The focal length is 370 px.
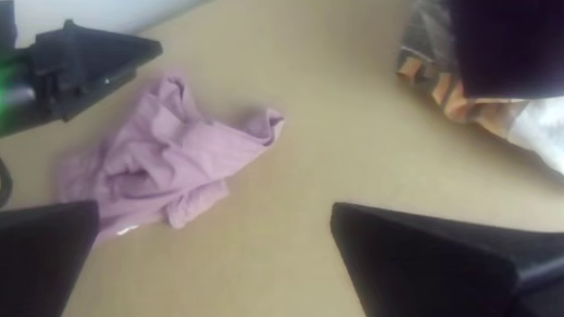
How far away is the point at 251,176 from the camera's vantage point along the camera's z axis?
1.224ft

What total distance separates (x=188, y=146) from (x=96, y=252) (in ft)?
0.633

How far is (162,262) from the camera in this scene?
1.212 ft

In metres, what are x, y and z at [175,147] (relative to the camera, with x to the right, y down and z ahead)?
(-0.106, -0.011, 0.364)

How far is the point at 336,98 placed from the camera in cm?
37.1

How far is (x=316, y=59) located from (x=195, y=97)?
0.157 m

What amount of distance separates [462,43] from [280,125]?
0.650 ft

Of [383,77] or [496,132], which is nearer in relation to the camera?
[496,132]

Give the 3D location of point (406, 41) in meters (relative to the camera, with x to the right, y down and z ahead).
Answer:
(0.129, -0.112, 0.348)

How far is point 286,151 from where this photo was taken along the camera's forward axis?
36.9 centimetres

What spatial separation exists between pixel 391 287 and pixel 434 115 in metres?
0.278

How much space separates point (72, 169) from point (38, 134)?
0.184 meters

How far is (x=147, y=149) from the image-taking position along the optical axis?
40.2cm

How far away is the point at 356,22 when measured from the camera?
1.302ft

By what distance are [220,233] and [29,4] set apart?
0.620 metres

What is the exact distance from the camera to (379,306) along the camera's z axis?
3.36 inches

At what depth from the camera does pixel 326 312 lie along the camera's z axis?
0.294 metres

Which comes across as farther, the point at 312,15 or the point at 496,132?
the point at 312,15

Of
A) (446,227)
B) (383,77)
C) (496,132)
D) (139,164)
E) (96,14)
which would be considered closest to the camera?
(446,227)

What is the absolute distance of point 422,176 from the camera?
1.014 ft

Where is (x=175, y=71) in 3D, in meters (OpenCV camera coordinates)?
(-0.142, -0.118, 0.479)

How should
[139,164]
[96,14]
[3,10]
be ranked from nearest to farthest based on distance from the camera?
[3,10]
[139,164]
[96,14]
